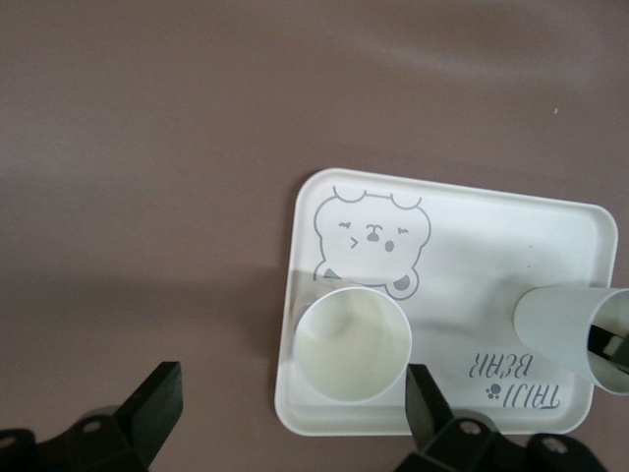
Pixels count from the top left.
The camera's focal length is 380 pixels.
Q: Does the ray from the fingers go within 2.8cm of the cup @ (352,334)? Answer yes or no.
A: No.
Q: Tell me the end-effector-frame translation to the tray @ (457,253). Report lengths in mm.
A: The gripper should go 134mm to the right, 36mm up and 176mm forward.
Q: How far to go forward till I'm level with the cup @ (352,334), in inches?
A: Looks like 5.9in.
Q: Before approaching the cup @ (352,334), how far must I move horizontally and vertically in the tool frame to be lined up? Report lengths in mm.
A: Aligning the claw with the cup @ (352,334) in the gripper frame takes 39mm to the right and 29mm down.
